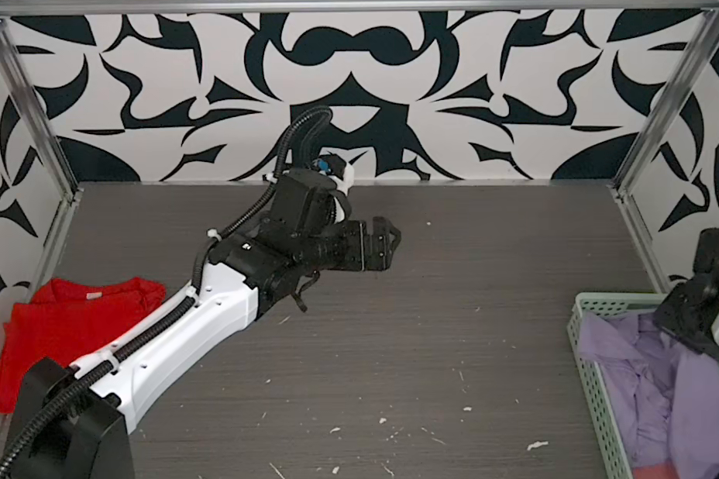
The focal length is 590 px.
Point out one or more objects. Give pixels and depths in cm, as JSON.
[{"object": "aluminium frame back crossbar", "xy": [2, 4], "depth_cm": 95.3}]
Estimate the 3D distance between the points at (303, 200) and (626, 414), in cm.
58.0
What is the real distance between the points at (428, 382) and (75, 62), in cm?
83.5
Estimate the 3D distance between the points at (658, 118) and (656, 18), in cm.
20.1
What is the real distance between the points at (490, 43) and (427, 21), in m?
0.128
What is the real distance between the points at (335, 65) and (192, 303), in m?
0.673
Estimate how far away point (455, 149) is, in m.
1.229
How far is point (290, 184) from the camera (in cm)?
62.0
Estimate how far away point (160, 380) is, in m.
0.502
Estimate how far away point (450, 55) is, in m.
1.062
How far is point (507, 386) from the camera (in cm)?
94.9
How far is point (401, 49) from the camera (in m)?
1.049
